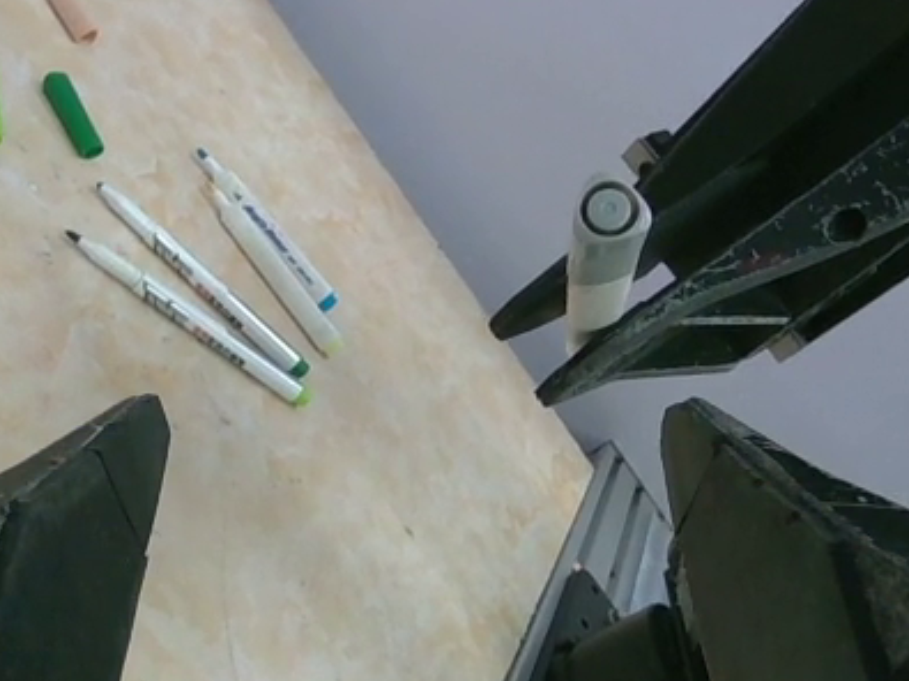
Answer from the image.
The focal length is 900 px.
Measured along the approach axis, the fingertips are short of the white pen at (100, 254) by 17.1 centimetres.
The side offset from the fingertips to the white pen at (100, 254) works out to 13.0 centimetres to the left.
